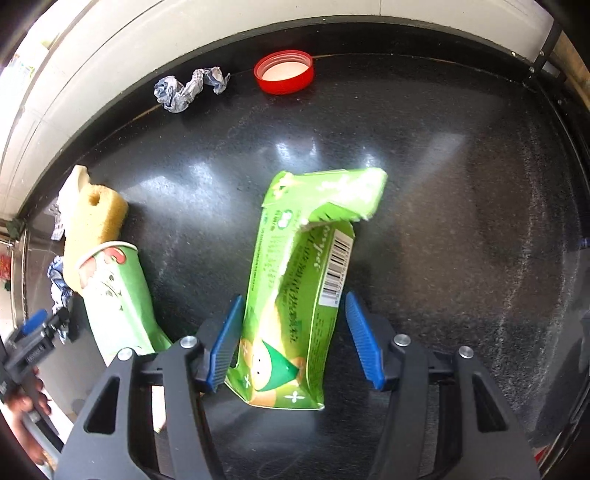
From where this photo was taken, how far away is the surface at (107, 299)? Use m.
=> 0.105
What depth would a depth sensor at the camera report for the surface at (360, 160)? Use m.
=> 0.139
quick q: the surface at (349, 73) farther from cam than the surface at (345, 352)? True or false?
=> true
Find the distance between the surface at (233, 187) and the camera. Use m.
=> 0.150
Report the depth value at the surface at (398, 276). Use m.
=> 0.123
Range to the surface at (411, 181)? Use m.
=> 0.131
